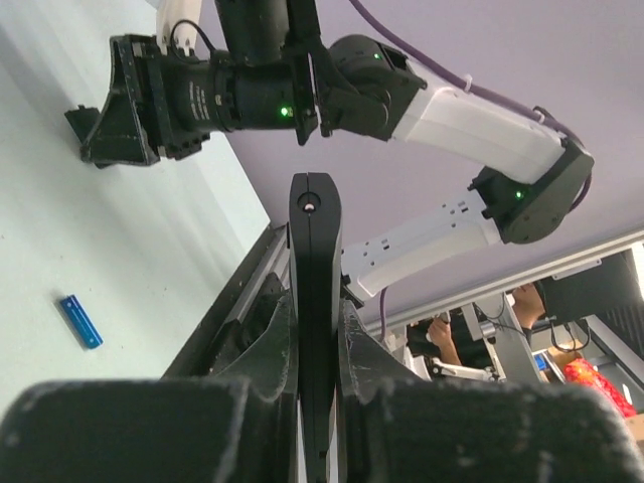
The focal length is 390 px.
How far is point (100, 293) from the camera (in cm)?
32.3
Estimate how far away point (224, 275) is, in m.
0.531
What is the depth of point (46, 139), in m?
0.332
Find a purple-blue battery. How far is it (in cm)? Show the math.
Location: (70, 306)
Edges: (65, 298), (96, 347)
Span in pixels = sqrt((96 - 65)^2 + (347 - 298)^2) = 58 px
True span: about 4.3 cm
Depth = focal length * true span / span in pixels = 390 * 4.3 / 58 = 28.9 cm
